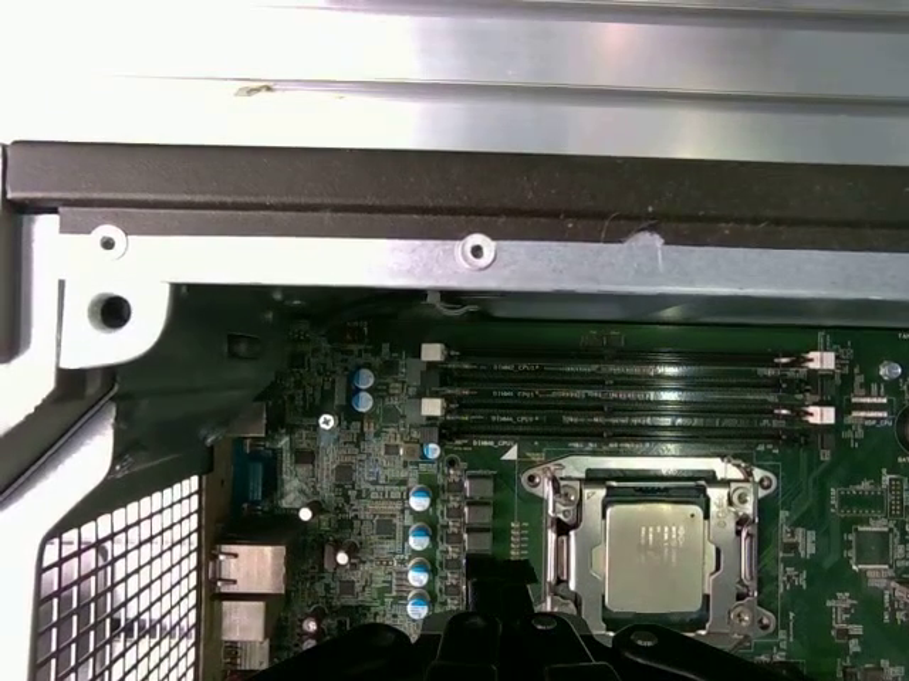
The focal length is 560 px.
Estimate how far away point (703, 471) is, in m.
0.223
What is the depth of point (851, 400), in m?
0.228
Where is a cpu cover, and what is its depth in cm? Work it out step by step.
Position in the image: (646, 475)
Opposite edges: (543, 551), (758, 553)
Size in pixels = sqrt((758 - 543)^2 + (553 - 551)^2) = 215 px
Actual size ≈ 8.5 cm
Depth = focal length * actual size / size in pixels = 560 * 8.5 / 215 = 22.1 cm
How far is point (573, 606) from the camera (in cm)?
21.7
